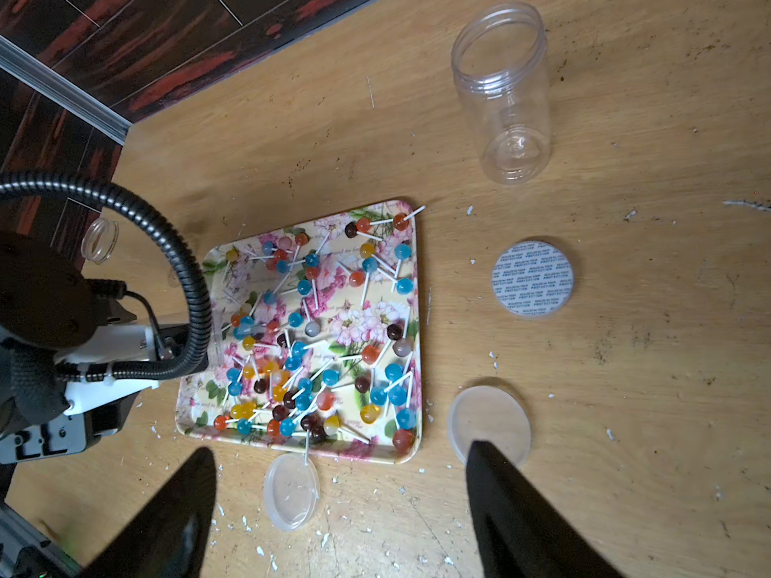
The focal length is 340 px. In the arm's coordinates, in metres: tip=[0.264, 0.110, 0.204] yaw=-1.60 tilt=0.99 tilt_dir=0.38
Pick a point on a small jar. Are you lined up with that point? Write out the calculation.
Small jar: pixel (501, 101)
Spot straight below the gripper: (475, 443)
Error right in the picture ≈ 0.061 m
Error up in the picture ≈ 0.181 m
Picture right, in the arm's axes = (cos(yaw), sin(yaw)) = (cos(-1.60), sin(-1.60)) = (-0.029, -1.000)
Picture up, in the arm's axes = (-sin(yaw), cos(yaw)) = (1.000, -0.029)
Move = error right · picture right + error up · picture up = 0.061 · (-0.029, -1.000) + 0.181 · (1.000, -0.029) = (0.179, -0.066) m
New position = tip + move = (0.264, 0.110) + (0.179, -0.066) = (0.443, 0.044) m
Length of the move = √(0.179² + (-0.066)²) = 0.191 m
Lined up (within 0.02 m)? 0.191 ≥ 0.02, so no
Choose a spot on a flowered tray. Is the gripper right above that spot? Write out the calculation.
Flowered tray: pixel (353, 320)
Spot straight below the gripper: (475, 443)
Error right in the picture ≈ -0.095 m
Error up in the picture ≈ 0.096 m
Picture right, in the arm's axes = (cos(yaw), sin(yaw)) = (cos(-1.60), sin(-1.60)) = (-0.029, -1.000)
Picture up, in the arm's axes = (-sin(yaw), cos(yaw)) = (1.000, -0.029)
Move = error right · picture right + error up · picture up = -0.095 · (-0.029, -1.000) + 0.096 · (1.000, -0.029) = (0.099, 0.092) m
New position = tip + move = (0.264, 0.110) + (0.099, 0.092) = (0.363, 0.202) m
Length of the move = √(0.099² + 0.092²) = 0.135 m
Lined up (within 0.02 m)? 0.135 ≥ 0.02, so no
